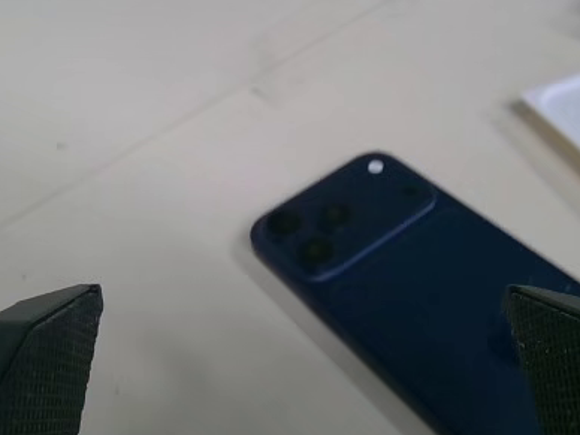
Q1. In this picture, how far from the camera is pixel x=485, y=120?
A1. 274 millimetres

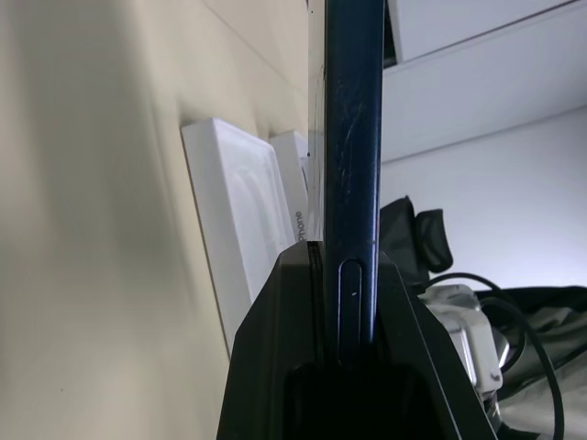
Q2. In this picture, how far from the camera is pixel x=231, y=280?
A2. 212 millimetres

